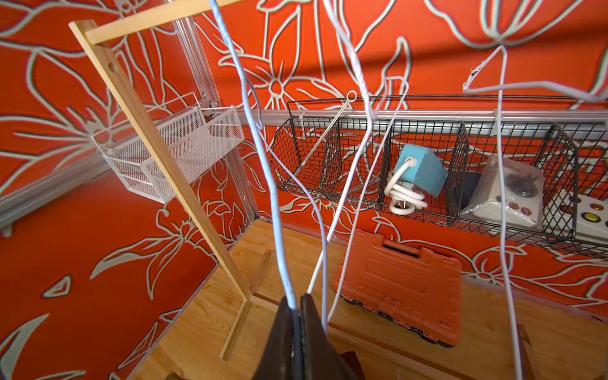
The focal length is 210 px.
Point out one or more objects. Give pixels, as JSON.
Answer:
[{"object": "pale blue wire hanger", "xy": [275, 211]}]

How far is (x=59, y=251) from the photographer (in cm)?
40.1

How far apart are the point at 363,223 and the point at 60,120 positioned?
2.316 feet

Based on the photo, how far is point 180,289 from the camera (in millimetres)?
644

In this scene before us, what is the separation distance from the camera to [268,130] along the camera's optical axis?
60.1 cm

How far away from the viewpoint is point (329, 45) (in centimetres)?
41.1

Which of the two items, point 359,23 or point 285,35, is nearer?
point 359,23

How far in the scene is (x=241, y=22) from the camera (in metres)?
0.464

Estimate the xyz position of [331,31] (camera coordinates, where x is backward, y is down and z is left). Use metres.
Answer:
(-0.397, -0.267, -0.063)

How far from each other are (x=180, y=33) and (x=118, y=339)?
28.00 inches

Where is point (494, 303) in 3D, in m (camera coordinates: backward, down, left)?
(-0.490, 0.254, -0.455)

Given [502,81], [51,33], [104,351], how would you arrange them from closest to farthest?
1. [502,81]
2. [51,33]
3. [104,351]

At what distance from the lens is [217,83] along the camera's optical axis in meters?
0.593

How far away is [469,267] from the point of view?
548mm

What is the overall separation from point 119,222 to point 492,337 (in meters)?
0.839

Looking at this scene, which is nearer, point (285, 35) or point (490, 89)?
point (490, 89)

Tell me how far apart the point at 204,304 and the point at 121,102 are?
53.1cm

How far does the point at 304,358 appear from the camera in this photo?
65mm
